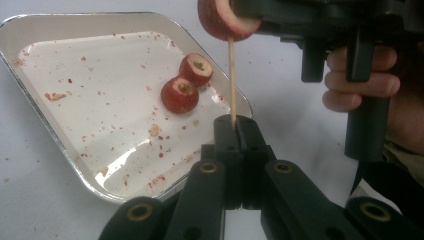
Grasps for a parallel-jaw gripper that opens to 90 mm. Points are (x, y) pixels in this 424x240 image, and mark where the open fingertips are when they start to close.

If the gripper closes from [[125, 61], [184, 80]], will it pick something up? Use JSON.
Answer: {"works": false, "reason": "misses"}

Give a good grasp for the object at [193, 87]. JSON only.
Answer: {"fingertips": [[149, 83], [203, 117]]}

